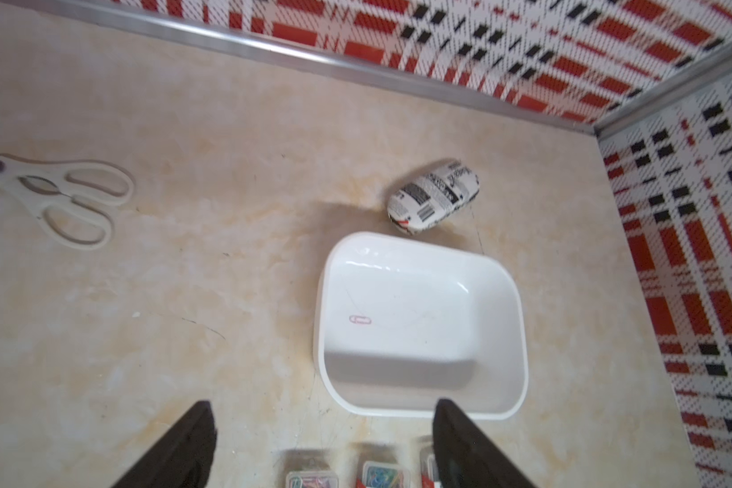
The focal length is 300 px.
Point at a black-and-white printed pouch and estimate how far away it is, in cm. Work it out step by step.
Location: (433, 196)
Edge pixels: (419, 175), (447, 217)
Apparent size = √((447 − 419)² + (217 − 175)²) = 50 px
Physical size ≈ 6.5 cm
Depth = focal length × physical size ÷ apparent size = 300 × 6.5 ÷ 50 = 39.0 cm
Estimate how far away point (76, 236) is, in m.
0.29
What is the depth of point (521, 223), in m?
0.48
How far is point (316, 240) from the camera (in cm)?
36.7
